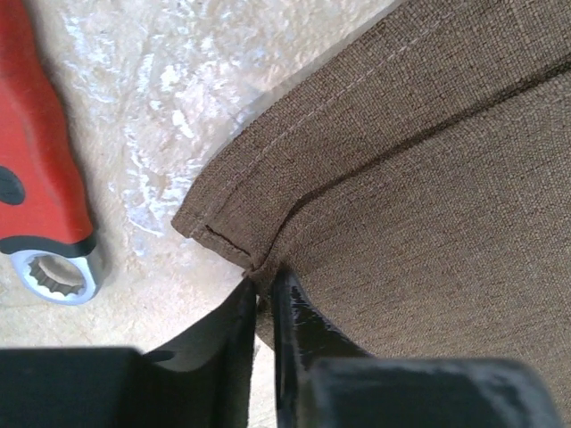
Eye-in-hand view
Input: Does pixel (x=130, y=234) appear deeper in the image than pixel (x=382, y=69)?
Output: yes
Input: How far is pixel (x=370, y=48) located from pixel (x=130, y=234)? Measure in meters. Leave out the unit.
Output: 0.105
Input: is the camera less than 0.2 metres away from pixel (x=326, y=269)
Output: yes
Input: Estimate the camera's range to pixel (x=543, y=107). Measure in meters. Leave out the unit.
Output: 0.107
Input: Work out how far pixel (x=326, y=269) is from pixel (x=316, y=122). Measure in meters. Leave out the unit.
Output: 0.057
